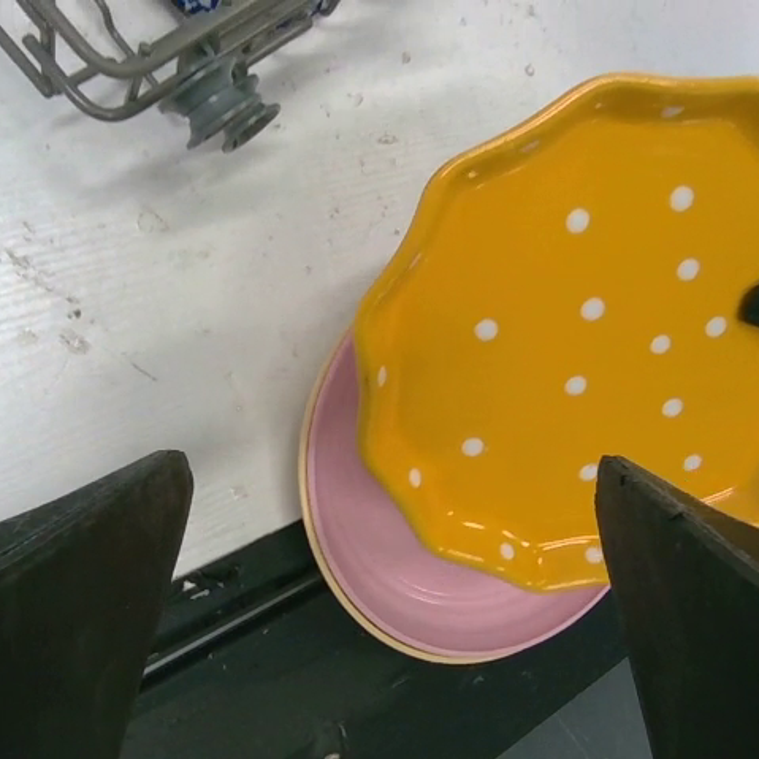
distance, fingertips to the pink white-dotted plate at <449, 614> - 8.3in
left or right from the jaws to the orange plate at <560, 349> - Right
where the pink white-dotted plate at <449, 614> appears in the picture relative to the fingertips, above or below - Below
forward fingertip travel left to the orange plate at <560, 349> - 3.4in
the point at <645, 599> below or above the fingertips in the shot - Below
